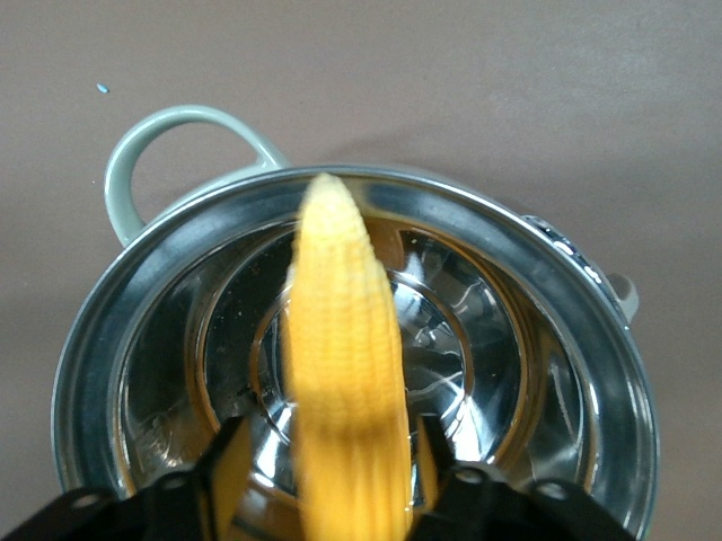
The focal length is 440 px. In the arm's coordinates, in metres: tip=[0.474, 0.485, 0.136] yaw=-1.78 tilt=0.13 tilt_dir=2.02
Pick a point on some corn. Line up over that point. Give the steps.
Corn: pixel (345, 371)
Spot straight below the gripper: (338, 417)
Offset right in the picture: about 0.003 m
Offset up in the picture: about 0.020 m
Picture right, in the arm's axes = (cos(yaw), sin(yaw)) = (cos(-1.78), sin(-1.78)) = (-0.208, -0.978)
Picture up, in the arm's axes = (-sin(yaw), cos(yaw)) = (0.978, -0.208)
Move = offset right * picture right + offset up * picture up = 0.003 * (-0.208, -0.978) + 0.020 * (0.978, -0.208) = (0.019, -0.007) m
New position = tip + move = (0.474, 0.485) + (0.019, -0.007) = (0.493, 0.478) m
Length of the move = sqrt(0.019^2 + (-0.007)^2) = 0.02025 m
Lined up to begin with (within 0.02 m)? 0.02025 >= 0.02, so no
